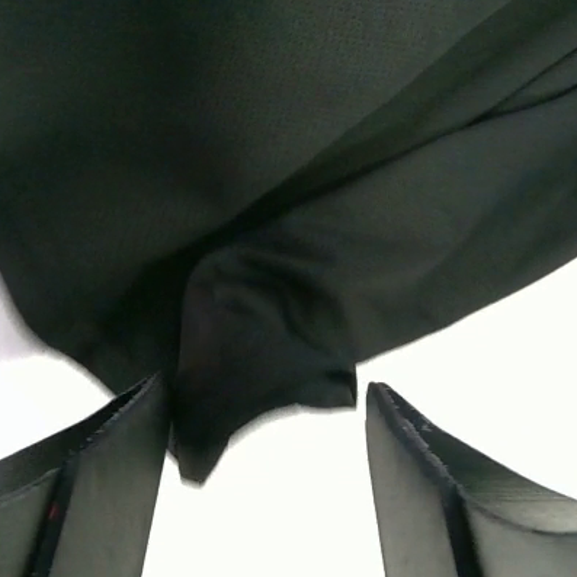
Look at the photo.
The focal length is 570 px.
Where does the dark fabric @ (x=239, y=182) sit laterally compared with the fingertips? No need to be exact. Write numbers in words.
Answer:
Nine millimetres to the left.
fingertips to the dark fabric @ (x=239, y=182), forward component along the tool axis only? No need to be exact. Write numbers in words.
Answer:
Fifty millimetres.
